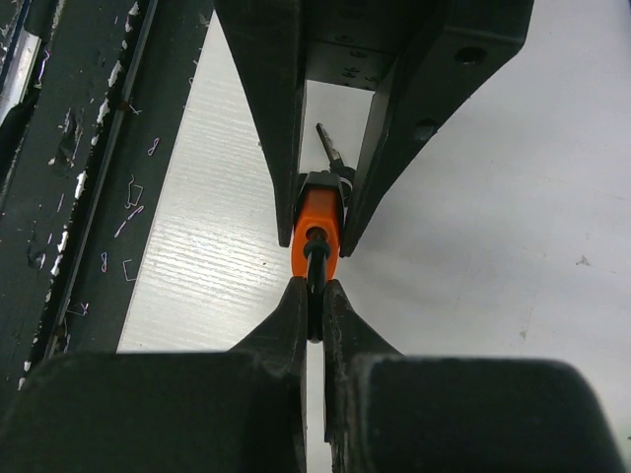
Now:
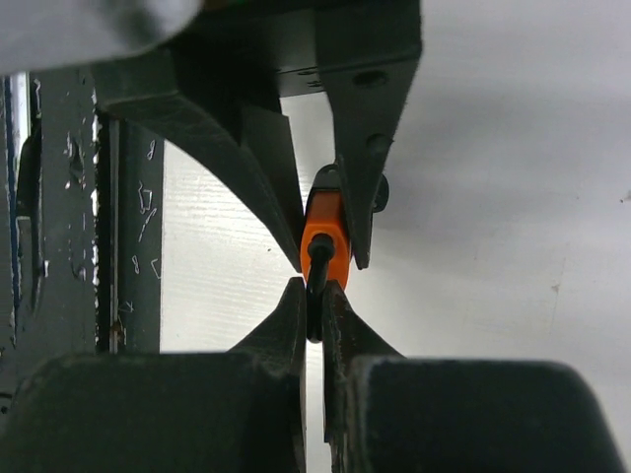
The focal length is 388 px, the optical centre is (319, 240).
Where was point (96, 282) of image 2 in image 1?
[55, 272]
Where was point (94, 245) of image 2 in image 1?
[64, 231]
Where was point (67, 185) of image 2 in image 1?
[51, 161]
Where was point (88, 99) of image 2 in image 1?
[103, 80]
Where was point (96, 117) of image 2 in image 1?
[106, 100]
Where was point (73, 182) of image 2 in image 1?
[59, 160]
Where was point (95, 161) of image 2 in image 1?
[92, 142]
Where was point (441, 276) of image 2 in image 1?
[426, 311]
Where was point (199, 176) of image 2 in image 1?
[205, 179]
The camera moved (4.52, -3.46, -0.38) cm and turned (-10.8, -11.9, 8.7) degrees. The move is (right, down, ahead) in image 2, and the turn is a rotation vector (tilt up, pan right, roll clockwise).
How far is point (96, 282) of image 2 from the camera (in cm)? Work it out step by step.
In image 1: (55, 272)
Lens distortion: small
Corrected for the turn = (55, 272) rotated by (10.8, 11.9, -8.7) degrees = (162, 229)
Disparity in x = 162 - 96 = 66 px
Pixels from centre = 162 - 319 = -157 px
Depth = (focal length · move right - pixels from centre · move ahead) / disparity = (388 · 4.52 - (-157) · (-0.38)) / 66 = (1753.76 - 59.66) / 66 = 1694.1 / 66 = 25.7 cm
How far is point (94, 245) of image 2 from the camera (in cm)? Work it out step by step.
In image 1: (64, 231)
Lens distortion: small
Corrected for the turn = (64, 231) rotated by (10.8, 11.9, -8.7) degrees = (161, 191)
Disparity in x = 161 - 94 = 67 px
Pixels from centre = 161 - 319 = -158 px
Depth = (focal length · move right - pixels from centre · move ahead) / disparity = (388 · 4.52 - (-158) · (-0.38)) / 67 = (1753.76 - 60.04) / 67 = 1693.72 / 67 = 25.3 cm
